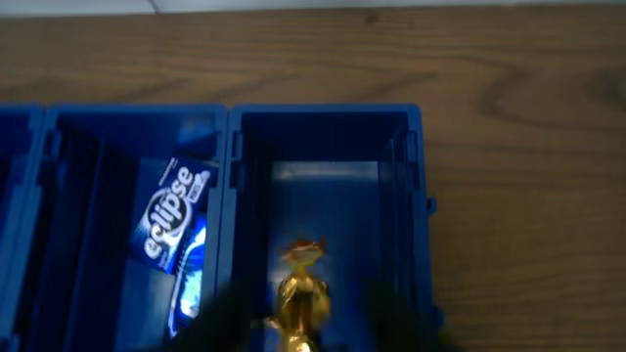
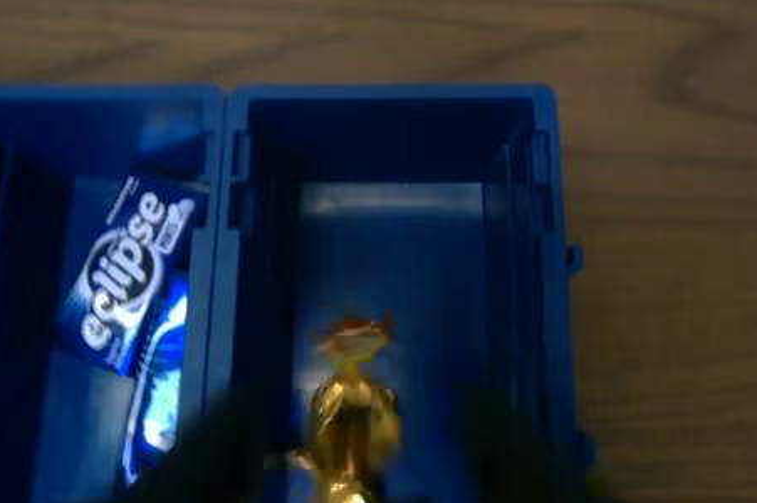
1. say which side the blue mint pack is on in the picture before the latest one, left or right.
left
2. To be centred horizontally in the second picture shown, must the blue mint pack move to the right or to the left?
right
